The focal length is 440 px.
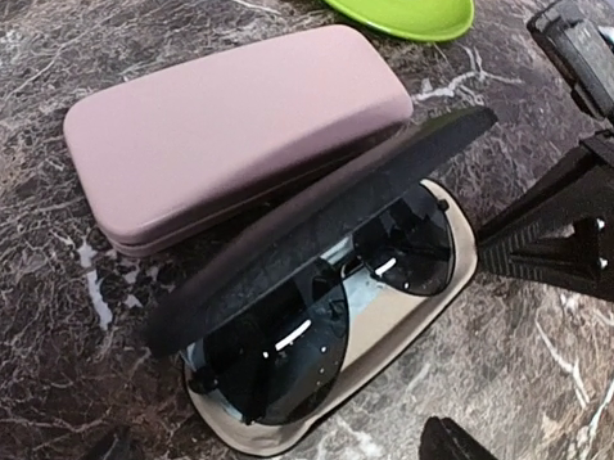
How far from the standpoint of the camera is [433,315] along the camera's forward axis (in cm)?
20.0

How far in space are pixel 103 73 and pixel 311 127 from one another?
116 mm

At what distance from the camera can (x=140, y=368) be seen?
0.166m

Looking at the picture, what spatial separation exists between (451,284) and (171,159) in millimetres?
141

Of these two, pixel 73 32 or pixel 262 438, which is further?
pixel 73 32

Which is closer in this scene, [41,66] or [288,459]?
[288,459]

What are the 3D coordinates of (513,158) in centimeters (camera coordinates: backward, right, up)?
(-27.0, 13.8, 4.6)

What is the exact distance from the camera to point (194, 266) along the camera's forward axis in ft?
0.615

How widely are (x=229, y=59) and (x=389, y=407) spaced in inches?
6.99

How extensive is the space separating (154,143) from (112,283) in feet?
0.204

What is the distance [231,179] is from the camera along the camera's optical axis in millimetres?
173

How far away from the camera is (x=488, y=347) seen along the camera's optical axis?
0.711ft

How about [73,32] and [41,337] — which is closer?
[41,337]

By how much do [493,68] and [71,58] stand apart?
11.36 inches

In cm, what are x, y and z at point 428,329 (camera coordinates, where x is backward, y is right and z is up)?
(-21.0, 6.0, -4.9)

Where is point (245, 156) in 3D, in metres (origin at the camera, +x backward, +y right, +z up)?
(-0.177, -0.025, 0.030)

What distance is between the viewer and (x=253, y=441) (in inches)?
6.44

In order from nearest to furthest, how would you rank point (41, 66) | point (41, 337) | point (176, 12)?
point (41, 337), point (41, 66), point (176, 12)

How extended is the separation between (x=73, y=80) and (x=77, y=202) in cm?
7.1

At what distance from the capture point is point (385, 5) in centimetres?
28.1

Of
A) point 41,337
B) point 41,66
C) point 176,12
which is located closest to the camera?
point 41,337

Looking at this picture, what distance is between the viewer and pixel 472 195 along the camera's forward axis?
24.8 centimetres

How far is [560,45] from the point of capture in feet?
0.497
